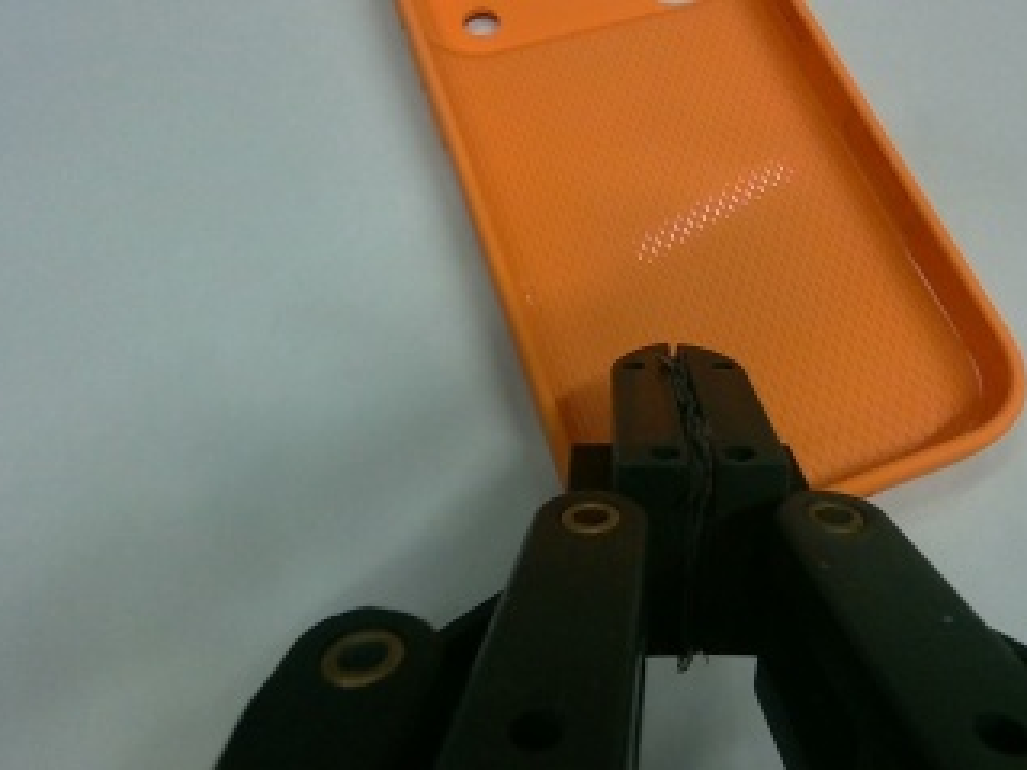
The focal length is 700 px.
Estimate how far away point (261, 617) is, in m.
0.10
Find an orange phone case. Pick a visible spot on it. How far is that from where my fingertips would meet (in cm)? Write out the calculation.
Where the fingertips would meet: at (666, 432), depth ≈ 11.4 cm
Orange phone case: at (698, 206), depth ≈ 12.1 cm
Ahead = object depth - fingertip depth = 12.1 - 11.4 = 0.7 cm
Right of the fingertips ≈ 0.6 cm
Down from the fingertips ≈ -3.9 cm
Distance = sqrt(ahead^2 + right^2 + down^2) = sqrt(0.7^2 + 0.6^2 + (-3.9)^2) = 4.0 cm
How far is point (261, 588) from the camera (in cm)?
10.5
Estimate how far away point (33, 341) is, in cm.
11.9
